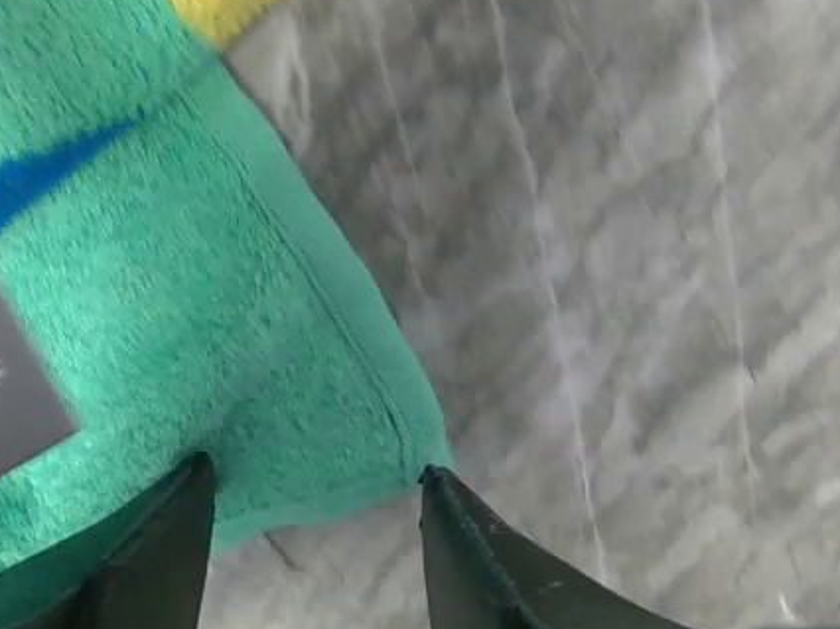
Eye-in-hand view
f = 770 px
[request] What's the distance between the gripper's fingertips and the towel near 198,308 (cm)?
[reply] approximately 4.0 cm
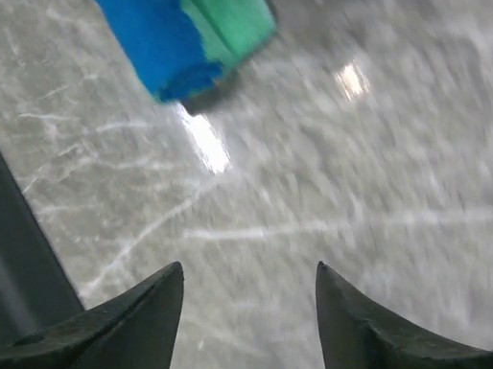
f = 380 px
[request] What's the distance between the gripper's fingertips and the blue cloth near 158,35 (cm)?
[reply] approximately 14.2 cm
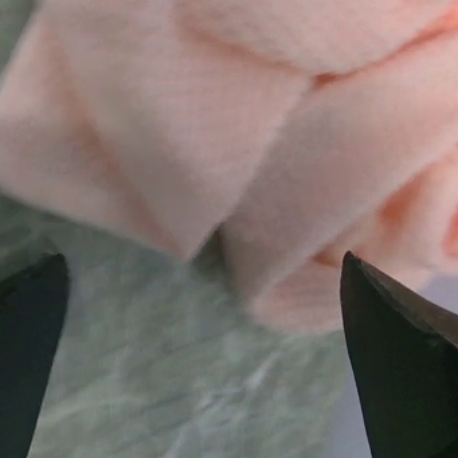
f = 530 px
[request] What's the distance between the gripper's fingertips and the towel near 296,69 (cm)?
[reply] approximately 6.1 cm
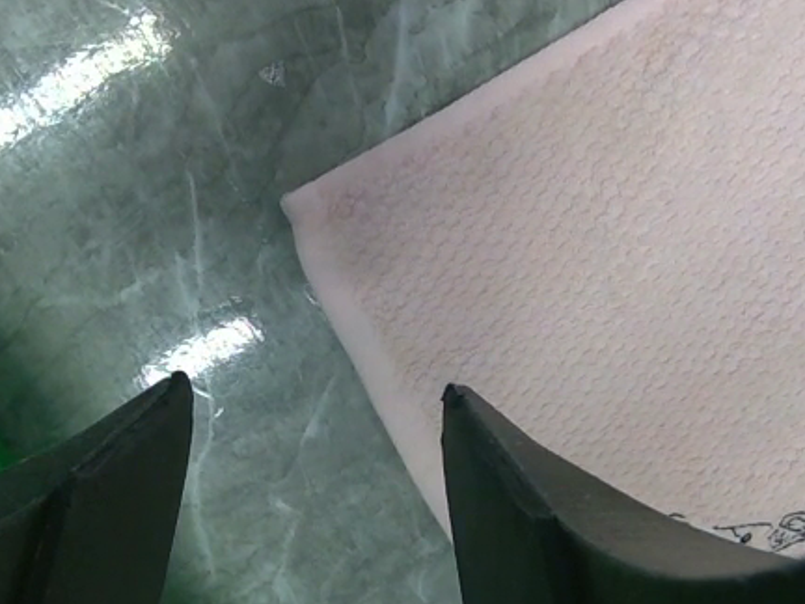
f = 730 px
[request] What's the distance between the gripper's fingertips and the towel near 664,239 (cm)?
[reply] approximately 12.7 cm
